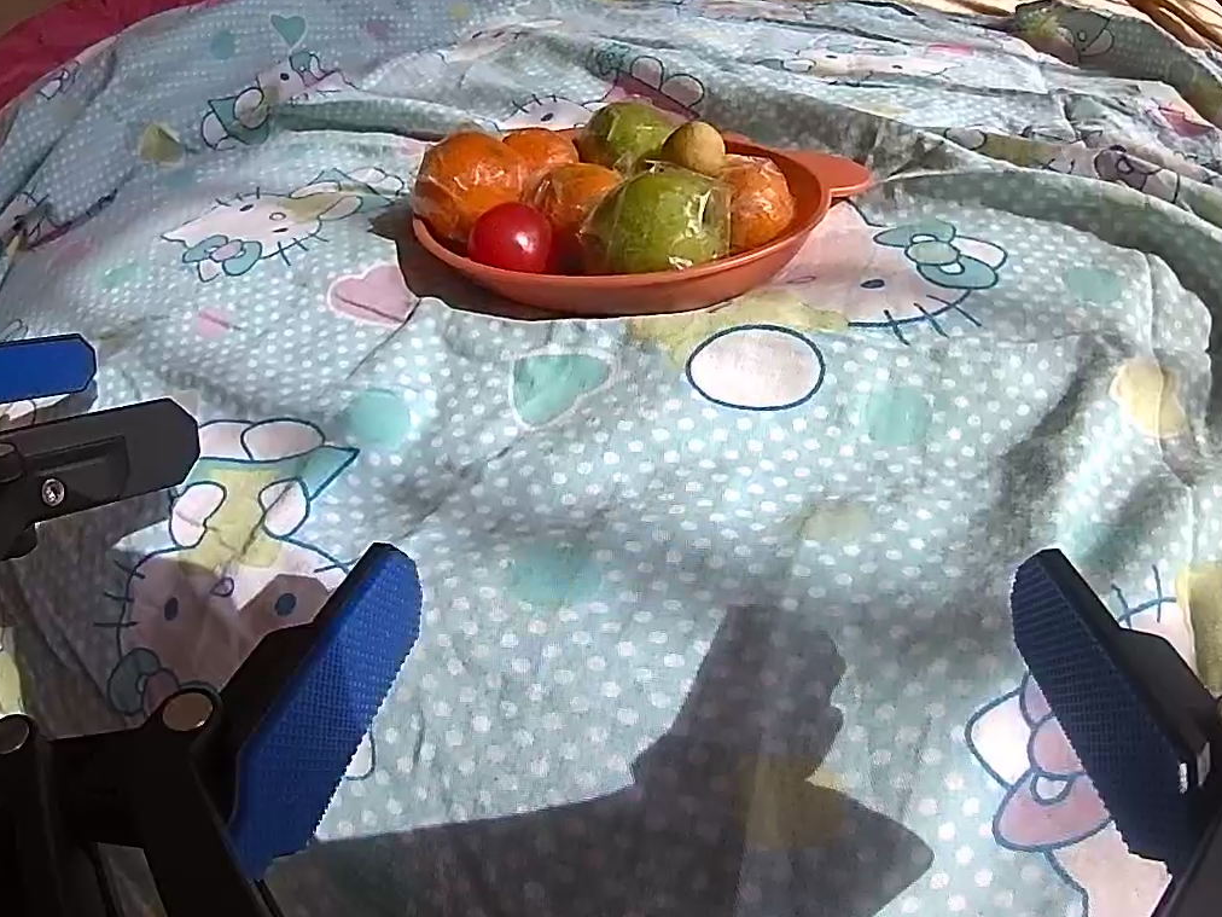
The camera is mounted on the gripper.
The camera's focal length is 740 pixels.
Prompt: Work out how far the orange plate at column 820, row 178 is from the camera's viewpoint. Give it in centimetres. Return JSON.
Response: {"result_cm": 26.2}

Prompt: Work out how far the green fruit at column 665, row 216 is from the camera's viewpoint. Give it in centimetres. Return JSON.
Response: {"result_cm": 20.6}

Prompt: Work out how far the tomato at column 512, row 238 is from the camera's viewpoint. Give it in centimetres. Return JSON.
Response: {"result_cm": 22.7}

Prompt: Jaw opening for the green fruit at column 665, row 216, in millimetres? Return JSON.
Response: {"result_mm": 40}

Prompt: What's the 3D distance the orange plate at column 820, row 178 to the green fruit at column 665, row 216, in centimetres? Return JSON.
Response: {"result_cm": 8.1}

